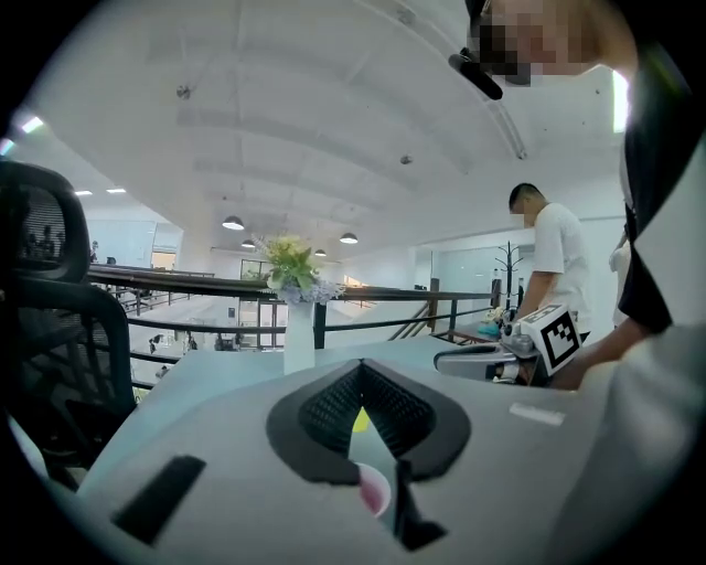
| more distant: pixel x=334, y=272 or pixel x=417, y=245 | pixel x=334, y=272 |
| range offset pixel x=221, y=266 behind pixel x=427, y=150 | 2.40 m |
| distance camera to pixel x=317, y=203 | 4.62 m |
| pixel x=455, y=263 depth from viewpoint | 4.65 m |
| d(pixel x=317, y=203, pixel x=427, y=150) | 3.26 m |
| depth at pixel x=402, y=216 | 4.44 m |
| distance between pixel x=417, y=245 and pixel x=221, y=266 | 6.47 m |
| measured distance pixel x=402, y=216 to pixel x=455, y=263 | 2.15 m |
